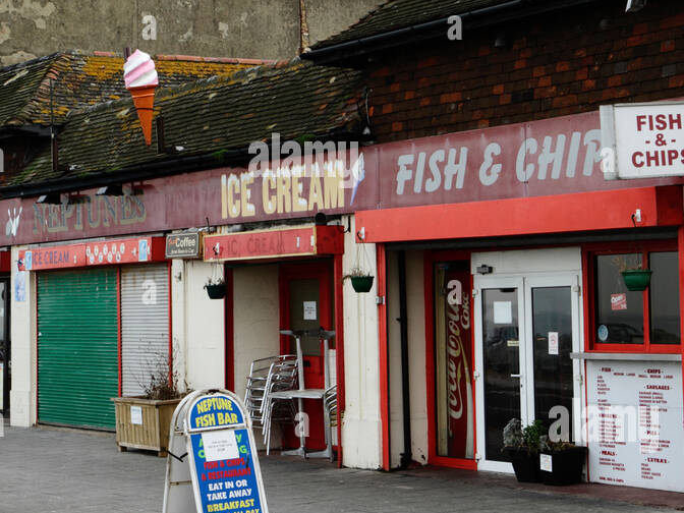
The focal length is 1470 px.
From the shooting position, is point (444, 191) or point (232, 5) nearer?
point (444, 191)

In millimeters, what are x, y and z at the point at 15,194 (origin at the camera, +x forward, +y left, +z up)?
(21255, 4749, 895)

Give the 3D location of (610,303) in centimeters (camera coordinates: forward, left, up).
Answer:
(1391, -252, -44)

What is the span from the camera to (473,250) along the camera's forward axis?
1539cm

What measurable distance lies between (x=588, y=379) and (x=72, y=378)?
9.78 meters

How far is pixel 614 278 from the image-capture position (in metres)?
13.9

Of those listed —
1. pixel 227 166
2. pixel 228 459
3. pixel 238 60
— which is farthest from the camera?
pixel 238 60

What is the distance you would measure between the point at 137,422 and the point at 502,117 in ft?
21.4

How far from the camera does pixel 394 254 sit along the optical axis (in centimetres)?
1590

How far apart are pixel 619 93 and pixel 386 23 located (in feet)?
10.7

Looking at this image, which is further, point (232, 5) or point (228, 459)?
point (232, 5)

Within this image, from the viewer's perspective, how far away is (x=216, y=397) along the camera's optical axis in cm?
1107

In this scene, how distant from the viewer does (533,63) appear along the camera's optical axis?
13.9 m

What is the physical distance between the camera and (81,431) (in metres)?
21.2

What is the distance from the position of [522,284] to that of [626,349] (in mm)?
1485

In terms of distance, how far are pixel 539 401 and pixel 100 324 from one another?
825 cm

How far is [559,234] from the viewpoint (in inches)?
545

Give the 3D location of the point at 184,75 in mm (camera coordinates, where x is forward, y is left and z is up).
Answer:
(23422, 2521, 2896)

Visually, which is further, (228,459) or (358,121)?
(358,121)

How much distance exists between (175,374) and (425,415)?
14.1ft

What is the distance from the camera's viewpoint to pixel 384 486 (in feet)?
48.1

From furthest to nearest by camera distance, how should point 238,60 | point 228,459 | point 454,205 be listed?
point 238,60 > point 454,205 > point 228,459

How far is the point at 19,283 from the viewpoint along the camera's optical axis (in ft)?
74.5
